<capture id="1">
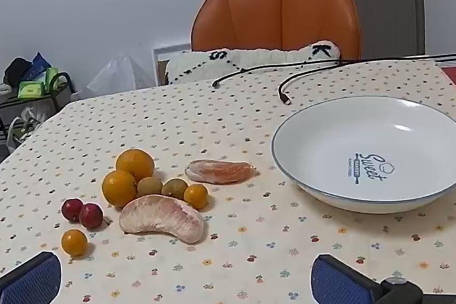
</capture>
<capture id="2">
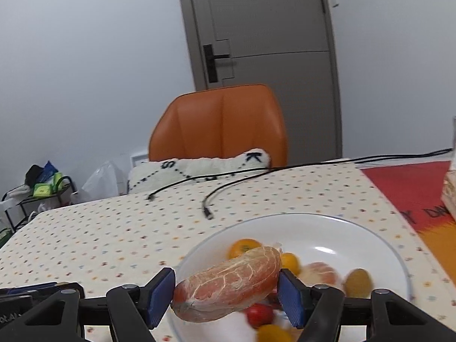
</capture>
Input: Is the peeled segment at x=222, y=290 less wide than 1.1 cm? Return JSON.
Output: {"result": false}
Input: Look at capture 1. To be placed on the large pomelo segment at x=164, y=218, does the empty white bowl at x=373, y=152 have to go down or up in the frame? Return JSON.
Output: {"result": "down"}
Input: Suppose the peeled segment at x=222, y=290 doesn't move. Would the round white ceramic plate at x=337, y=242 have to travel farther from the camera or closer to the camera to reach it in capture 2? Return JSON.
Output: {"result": "closer"}
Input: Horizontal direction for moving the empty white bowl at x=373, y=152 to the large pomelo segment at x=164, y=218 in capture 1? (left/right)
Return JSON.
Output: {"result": "left"}
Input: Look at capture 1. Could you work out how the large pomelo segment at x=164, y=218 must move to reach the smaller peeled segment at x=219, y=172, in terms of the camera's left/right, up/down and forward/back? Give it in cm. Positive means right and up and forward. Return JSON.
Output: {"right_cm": 6, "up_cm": 4, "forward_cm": 4}
